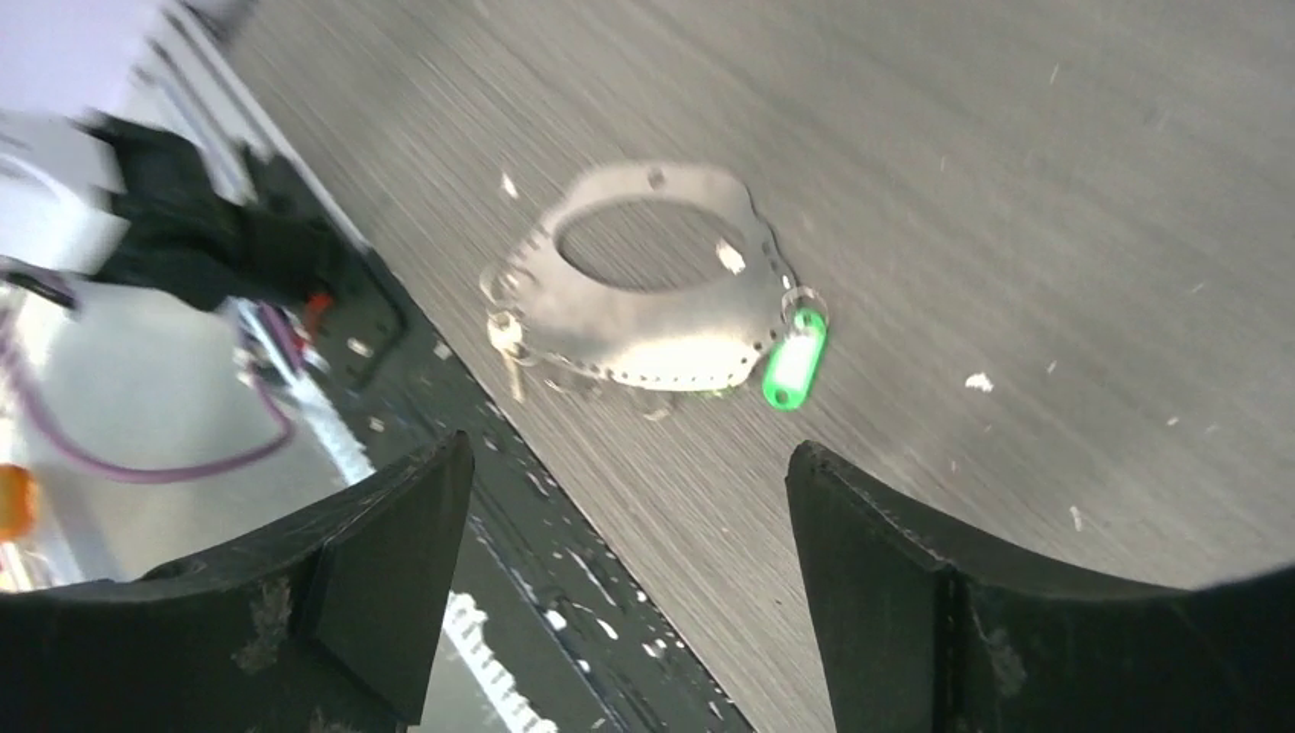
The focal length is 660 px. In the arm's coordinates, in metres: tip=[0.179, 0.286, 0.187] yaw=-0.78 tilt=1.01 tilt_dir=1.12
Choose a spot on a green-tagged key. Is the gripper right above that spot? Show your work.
Green-tagged key: pixel (793, 359)
Where the gripper would land: (806, 433)
Offset right in the picture ≈ -0.005 m
Offset up in the picture ≈ 0.035 m
Picture right, in the arm's axes = (cos(yaw), sin(yaw)) = (cos(-0.78), sin(-0.78)) = (0.711, -0.703)
Picture up, in the arm's axes = (-sin(yaw), cos(yaw)) = (0.703, 0.711)
Move = offset right × picture right + offset up × picture up = -0.005 × (0.711, -0.703) + 0.035 × (0.703, 0.711) = (0.021, 0.028) m
Goal = tip + move = (0.179, 0.286) + (0.021, 0.028) = (0.200, 0.314) m
Distance to move = √(0.021² + 0.028²) = 0.035 m
Lined up (within 0.02 m)? 0.035 ≥ 0.02, so no
